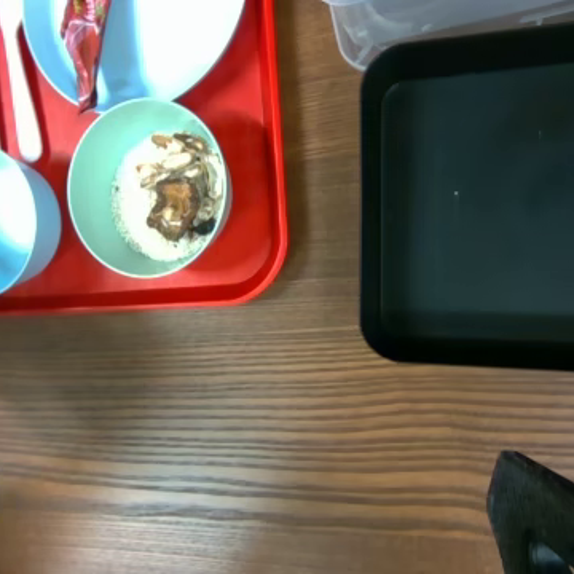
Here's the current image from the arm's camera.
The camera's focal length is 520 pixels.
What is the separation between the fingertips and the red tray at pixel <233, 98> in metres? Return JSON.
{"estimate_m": 0.321}
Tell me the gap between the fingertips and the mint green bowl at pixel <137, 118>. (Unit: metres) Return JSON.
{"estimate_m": 0.316}
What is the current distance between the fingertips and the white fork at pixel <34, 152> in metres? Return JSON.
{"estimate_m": 0.394}
